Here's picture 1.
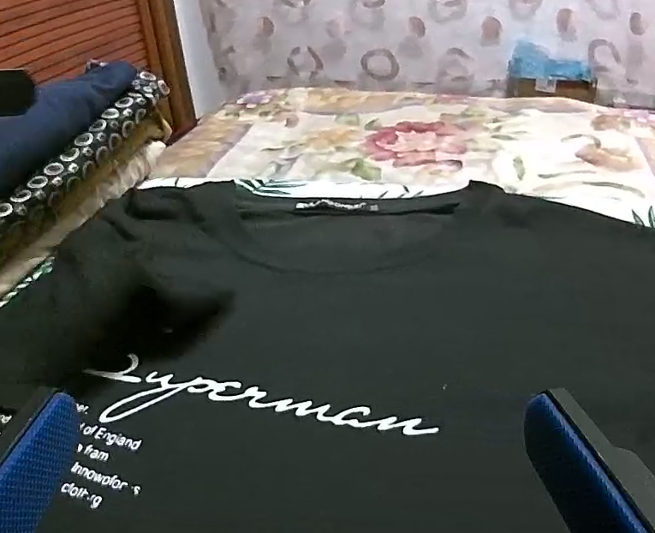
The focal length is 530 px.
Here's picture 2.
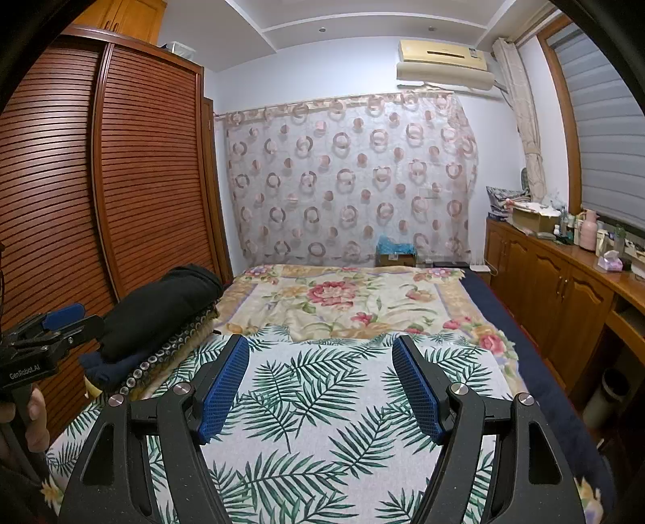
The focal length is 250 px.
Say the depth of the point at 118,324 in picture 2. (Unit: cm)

33.0 centimeters

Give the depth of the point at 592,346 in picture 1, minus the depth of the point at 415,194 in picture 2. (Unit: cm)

-170.9 centimeters

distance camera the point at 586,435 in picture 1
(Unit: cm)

8.9 centimeters

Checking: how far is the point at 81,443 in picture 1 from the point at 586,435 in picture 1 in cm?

24.6 centimeters

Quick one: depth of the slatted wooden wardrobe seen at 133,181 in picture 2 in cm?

77.7 centimeters

